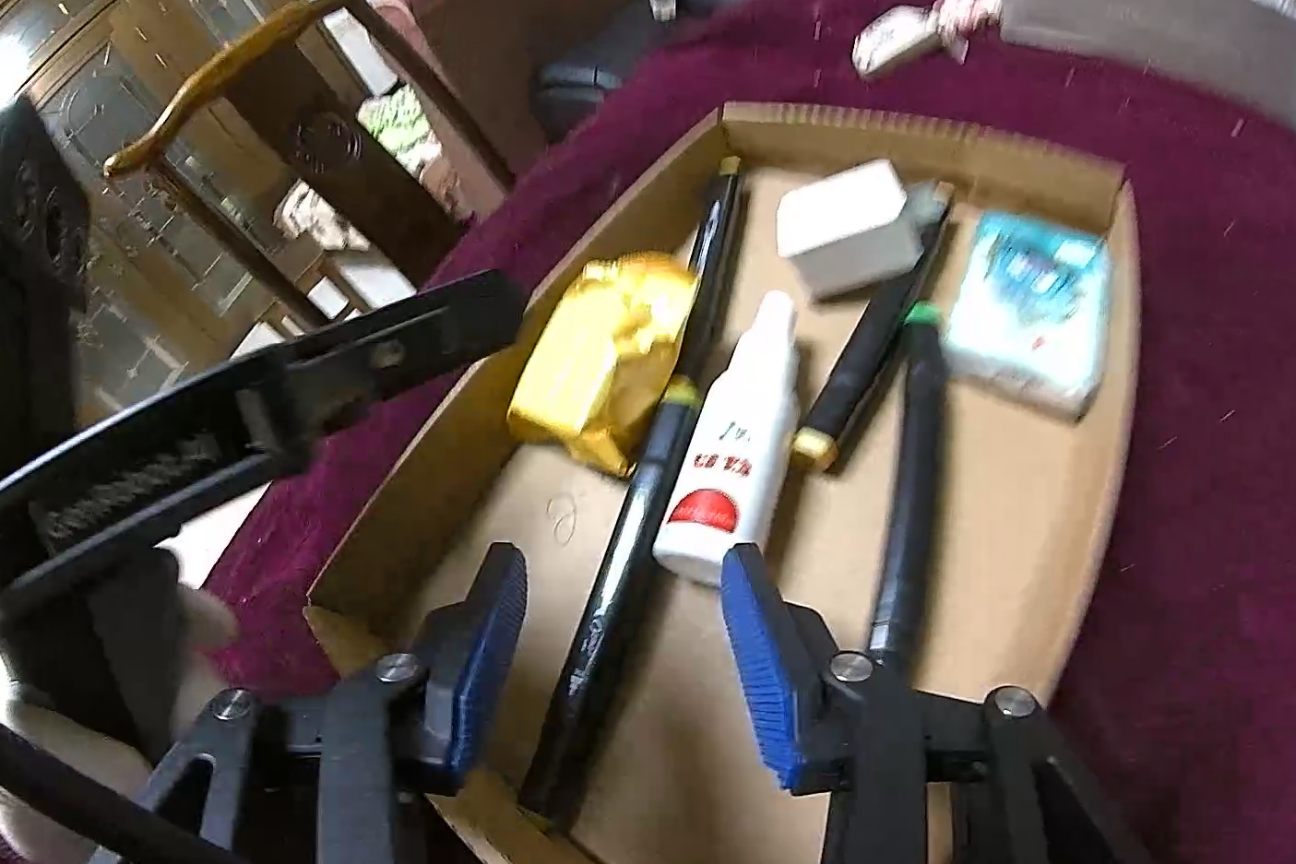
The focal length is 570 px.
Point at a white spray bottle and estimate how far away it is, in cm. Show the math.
Location: (737, 440)
Endpoints: (697, 422), (789, 455)
Size in pixels = √((789 − 697)² + (455 − 422)²) = 98 px
Physical size ≈ 2.8 cm
Distance = focal length × physical size / size in pixels = 570 × 2.8 / 98 = 16.3 cm
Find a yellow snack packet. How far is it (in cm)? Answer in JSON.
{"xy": [599, 361], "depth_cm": 18.1}
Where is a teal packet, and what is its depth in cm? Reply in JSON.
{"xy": [1032, 315], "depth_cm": 14.5}
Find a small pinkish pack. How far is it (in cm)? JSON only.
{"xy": [908, 34], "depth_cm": 28.2}
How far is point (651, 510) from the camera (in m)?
0.165
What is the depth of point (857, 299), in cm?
19.5
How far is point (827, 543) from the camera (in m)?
0.152
